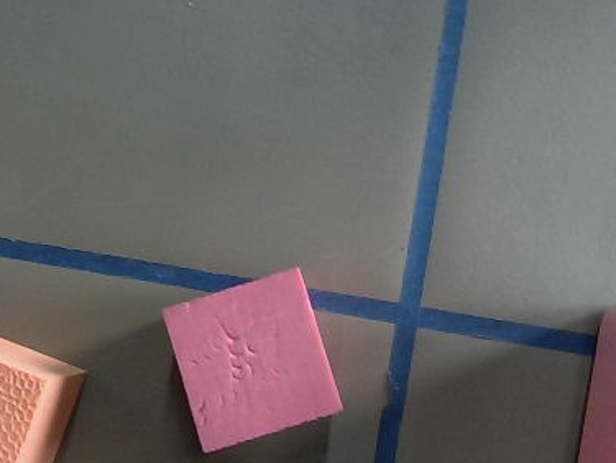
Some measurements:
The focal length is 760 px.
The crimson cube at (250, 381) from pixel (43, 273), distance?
About 13.0 cm
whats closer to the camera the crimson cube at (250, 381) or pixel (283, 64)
The crimson cube at (250, 381)
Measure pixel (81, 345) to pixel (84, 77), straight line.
About 13.5 cm
